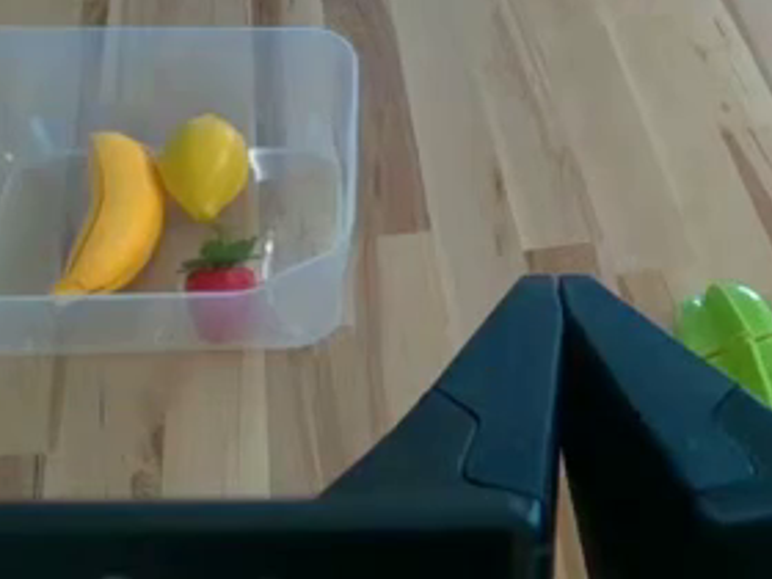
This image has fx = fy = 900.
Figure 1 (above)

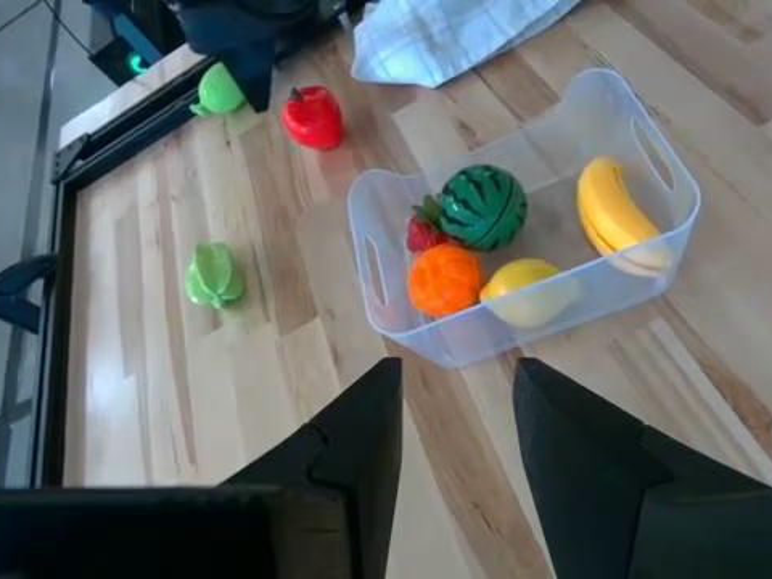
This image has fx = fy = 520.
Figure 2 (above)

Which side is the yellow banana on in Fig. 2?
right

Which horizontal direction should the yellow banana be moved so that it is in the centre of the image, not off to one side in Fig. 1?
right

